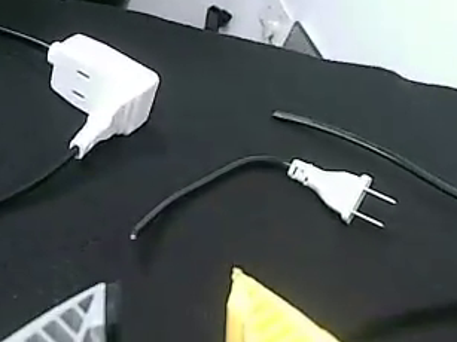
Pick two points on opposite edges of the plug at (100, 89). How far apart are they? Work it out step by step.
True size ≈ 4.3 cm
Edges: (68, 100), (154, 72)
Size in pixels = sqrt((154 - 68)^2 + (100 - 72)^2) = 90 px
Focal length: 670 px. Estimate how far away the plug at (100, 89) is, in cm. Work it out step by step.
Depth = focal length * true size / size in pixels = 670 * 4.3 / 90 = 32.0 cm
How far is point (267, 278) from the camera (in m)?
0.273
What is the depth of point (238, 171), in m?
0.324
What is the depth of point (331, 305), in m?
0.274
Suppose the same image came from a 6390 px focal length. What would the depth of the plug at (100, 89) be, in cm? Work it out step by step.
Depth = focal length * true size / size in pixels = 6390 * 4.3 / 90 = 305.3 cm
